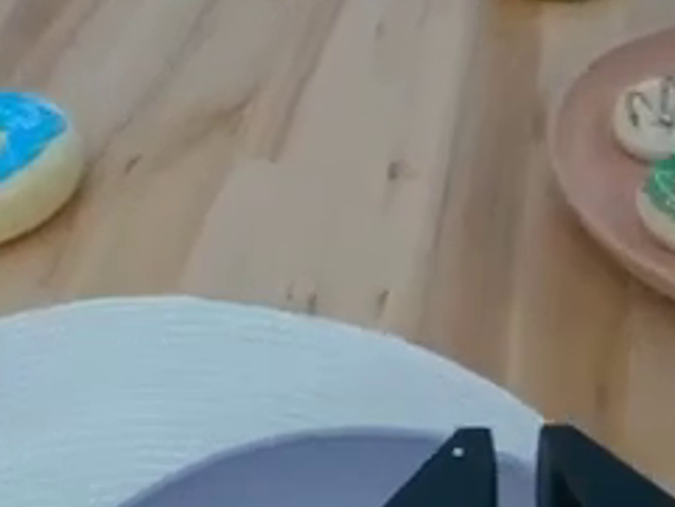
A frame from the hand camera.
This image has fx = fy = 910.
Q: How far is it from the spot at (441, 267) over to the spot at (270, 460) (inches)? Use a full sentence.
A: The distance separating the spot at (441, 267) and the spot at (270, 460) is roughly 4.5 in.
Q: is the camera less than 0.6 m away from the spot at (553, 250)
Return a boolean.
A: True
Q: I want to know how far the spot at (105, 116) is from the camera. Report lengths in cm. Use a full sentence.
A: The distance between the lens and the spot at (105, 116) is 45.1 cm.
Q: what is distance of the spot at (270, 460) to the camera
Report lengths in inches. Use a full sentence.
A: The estimated depth of the spot at (270, 460) from the camera is 11.1 in.
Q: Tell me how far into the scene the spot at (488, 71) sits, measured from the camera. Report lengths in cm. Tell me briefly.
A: The spot at (488, 71) sits 45.2 cm from the camera.
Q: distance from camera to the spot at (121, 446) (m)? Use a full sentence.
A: The z-distance from the camera to the spot at (121, 446) is 0.308 m.
